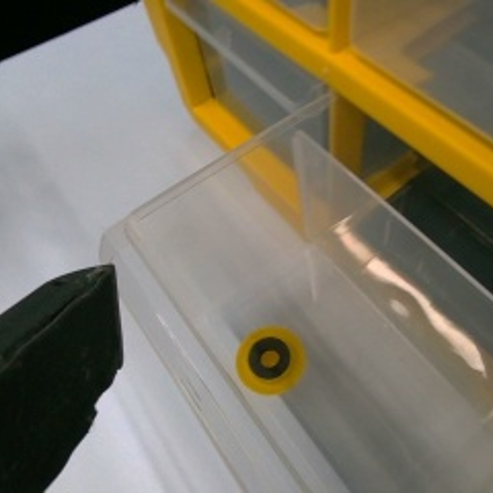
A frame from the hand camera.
The real-world width of the small yellow wheel is close to 2.8 cm.
